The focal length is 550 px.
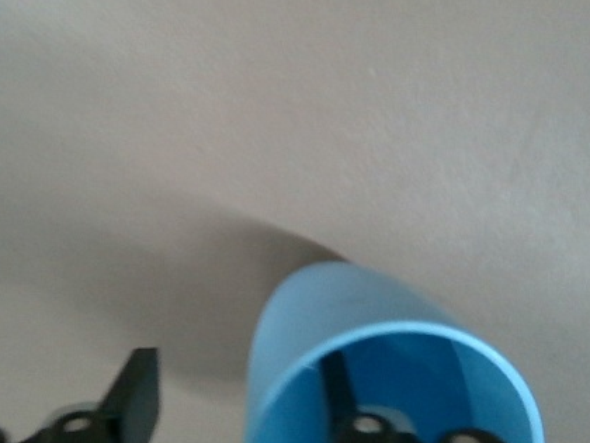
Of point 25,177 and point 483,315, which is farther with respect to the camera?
point 483,315

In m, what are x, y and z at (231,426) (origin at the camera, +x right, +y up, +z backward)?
(-0.028, -0.087, -0.235)

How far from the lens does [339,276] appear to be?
0.627ft

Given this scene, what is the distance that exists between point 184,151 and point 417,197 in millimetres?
96

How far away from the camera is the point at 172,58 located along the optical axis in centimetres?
20.6

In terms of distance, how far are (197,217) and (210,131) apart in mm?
35

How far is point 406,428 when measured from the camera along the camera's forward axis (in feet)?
0.441

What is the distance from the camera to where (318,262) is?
225 mm

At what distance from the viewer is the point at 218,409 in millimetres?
233

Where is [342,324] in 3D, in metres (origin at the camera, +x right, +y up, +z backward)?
(0.010, -0.023, -0.125)

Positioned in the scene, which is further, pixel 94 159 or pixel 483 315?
pixel 483 315

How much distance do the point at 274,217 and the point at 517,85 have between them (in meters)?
0.111

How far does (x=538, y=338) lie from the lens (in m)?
0.240

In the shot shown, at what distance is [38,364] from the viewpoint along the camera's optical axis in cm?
22.2

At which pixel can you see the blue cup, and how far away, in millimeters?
(378,312), 132 millimeters

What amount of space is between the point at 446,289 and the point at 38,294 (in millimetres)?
168

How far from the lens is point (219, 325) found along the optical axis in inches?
8.92
